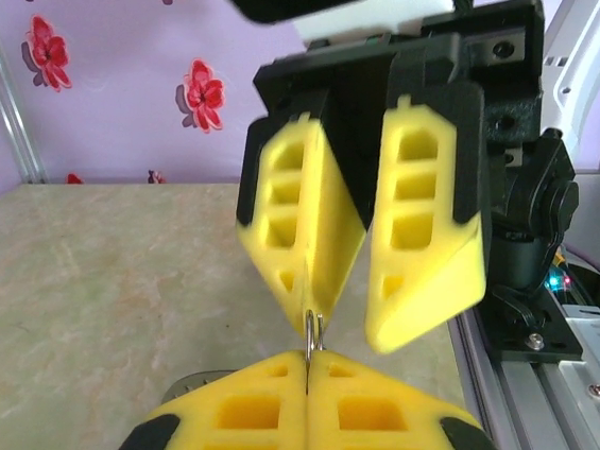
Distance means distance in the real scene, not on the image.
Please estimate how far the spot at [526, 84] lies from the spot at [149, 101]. 69.5 cm
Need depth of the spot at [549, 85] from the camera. 32.3 cm
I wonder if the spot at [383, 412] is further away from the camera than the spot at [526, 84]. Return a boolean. false
